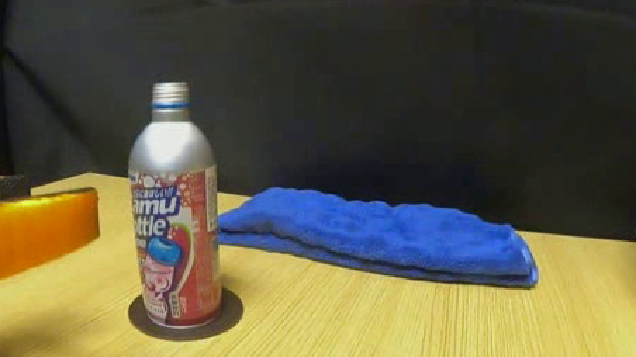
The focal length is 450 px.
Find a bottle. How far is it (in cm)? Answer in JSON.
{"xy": [172, 166], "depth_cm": 28.0}
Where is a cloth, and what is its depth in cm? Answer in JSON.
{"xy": [410, 241], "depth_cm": 45.5}
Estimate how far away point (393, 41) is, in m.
0.506
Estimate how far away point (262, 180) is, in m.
0.650
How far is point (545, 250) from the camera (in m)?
0.473
